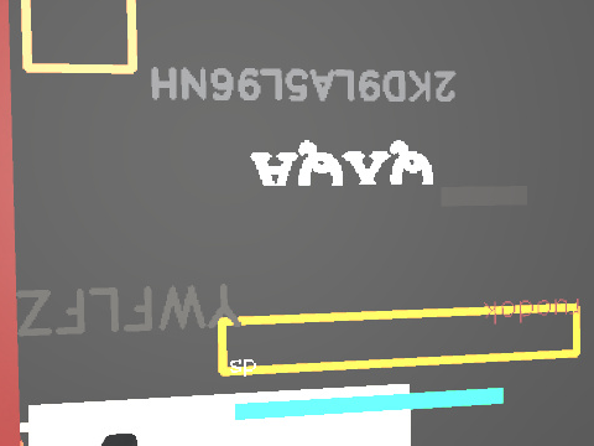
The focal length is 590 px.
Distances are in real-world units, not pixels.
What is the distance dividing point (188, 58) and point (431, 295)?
5.4 cm

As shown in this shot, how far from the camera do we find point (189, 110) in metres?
0.092

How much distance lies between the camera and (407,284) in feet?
0.314

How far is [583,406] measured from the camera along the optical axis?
3.89 inches

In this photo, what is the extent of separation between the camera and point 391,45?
3.73 inches

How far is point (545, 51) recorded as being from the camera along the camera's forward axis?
97 mm

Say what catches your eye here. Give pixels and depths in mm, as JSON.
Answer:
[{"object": "book", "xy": [364, 222], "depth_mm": 95}]

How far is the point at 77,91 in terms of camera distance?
3.56 inches

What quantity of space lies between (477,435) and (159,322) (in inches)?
2.17

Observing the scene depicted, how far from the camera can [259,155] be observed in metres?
0.093

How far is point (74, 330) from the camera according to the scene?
0.299 ft

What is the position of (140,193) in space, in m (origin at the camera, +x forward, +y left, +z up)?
(0.092, 0.024, 0.004)

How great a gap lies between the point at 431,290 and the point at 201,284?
0.037 m

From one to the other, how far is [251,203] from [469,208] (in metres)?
0.036

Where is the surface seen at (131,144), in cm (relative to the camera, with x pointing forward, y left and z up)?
(9.1, 2.5, 1.2)
